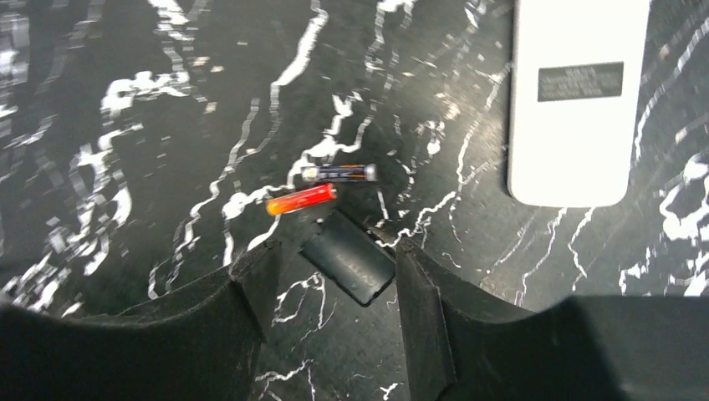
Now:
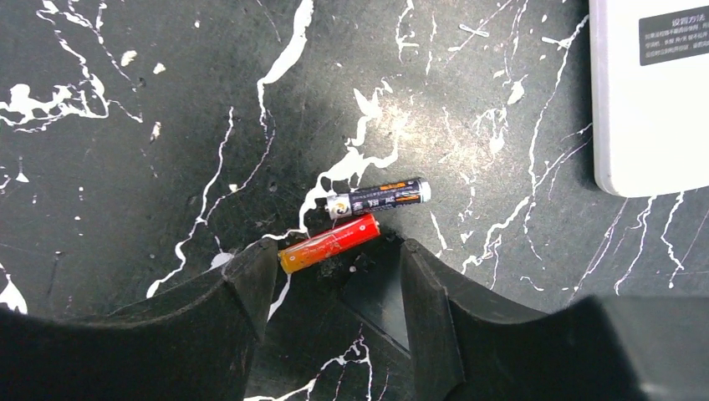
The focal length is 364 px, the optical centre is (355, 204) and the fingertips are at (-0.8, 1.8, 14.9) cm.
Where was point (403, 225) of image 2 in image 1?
[358, 197]
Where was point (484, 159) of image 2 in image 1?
[422, 157]
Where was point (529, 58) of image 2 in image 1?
[465, 86]
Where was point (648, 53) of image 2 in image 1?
[544, 93]
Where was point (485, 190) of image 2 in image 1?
[421, 181]
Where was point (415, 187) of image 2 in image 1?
[364, 169]
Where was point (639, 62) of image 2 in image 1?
[536, 99]
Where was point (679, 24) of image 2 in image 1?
[572, 75]
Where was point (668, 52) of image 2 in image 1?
[561, 94]
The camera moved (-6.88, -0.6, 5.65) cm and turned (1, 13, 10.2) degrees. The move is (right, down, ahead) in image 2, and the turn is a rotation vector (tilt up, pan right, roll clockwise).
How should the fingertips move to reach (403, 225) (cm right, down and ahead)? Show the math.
In image 1: (358, 197)
Lens distortion: small
Corrected for the turn = (358, 197) rotated by (-1, -13, -10.2) degrees = (274, 210)
Disparity in x = 274 − 403 = -129 px
Pixels from centre = 274 − 355 = -81 px
Depth = (focal length × move right − pixels from centre × move ahead) / disparity = (364 × (-6.88) − (-81) × 5.65) / (-129) = (-2504.32 − (-457.65)) / (-129) = -2046.67 / (-129) = 15.9 cm
Right of the camera = (x − centre x) × depth / focal length = (403 − 355) × 15.9 / 364 = 2.1 cm
Down from the camera = (y − centre y) × depth / focal length = (225 − 204) × 15.9 / 364 = 0.9 cm
From the fingertips = (right, down, depth) − fingertips = (2.1, 0.9, 15.9) − (-0.8, 1.8, 14.9) = (2.9, -0.9, 1.0) cm
Would the fingertips close on that exact spot? maybe
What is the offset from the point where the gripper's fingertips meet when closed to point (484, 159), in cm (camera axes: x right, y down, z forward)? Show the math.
In image 1: (422, 157)
Lens distortion: small
Corrected for the turn = (422, 157) rotated by (-1, -13, -10.2) degrees = (330, 160)
Disparity in x = 330 − 484 = -154 px
Pixels from centre = 330 − 355 = -25 px
Depth = (focal length × move right − pixels from centre × move ahead) / disparity = (364 × (-6.88) − (-25) × 5.65) / (-154) = (-2504.32 − (-141.25)) / (-154) = -2363.07 / (-154) = 15.3 cm
Right of the camera = (x − centre x) × depth / focal length = (484 − 355) × 15.3 / 364 = 5.4 cm
Down from the camera = (y − centre y) × depth / focal length = (159 − 204) × 15.3 / 364 = -1.9 cm
From the fingertips = (right, down, depth) − fingertips = (5.4, -1.9, 15.3) − (-0.8, 1.8, 14.9) = (6.2, -3.7, 0.4) cm
Would the fingertips close on that exact spot? no
